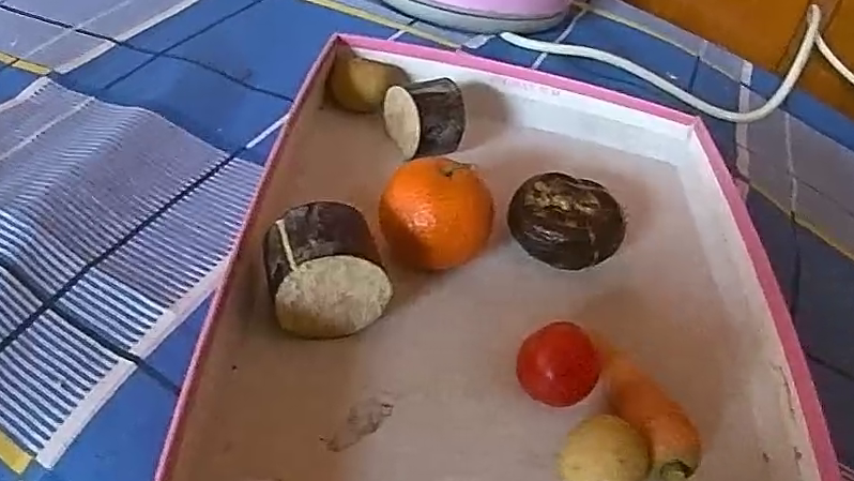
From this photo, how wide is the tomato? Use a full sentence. The span of the tomato from edge to edge is 26 mm.
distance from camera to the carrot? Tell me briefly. From the lens, the carrot is about 186 mm away.
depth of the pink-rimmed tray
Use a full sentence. From the lens, the pink-rimmed tray is about 168 mm away.
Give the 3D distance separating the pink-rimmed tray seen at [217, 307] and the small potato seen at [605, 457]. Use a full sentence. Taking depth into account, the pink-rimmed tray and the small potato are 110 mm apart.
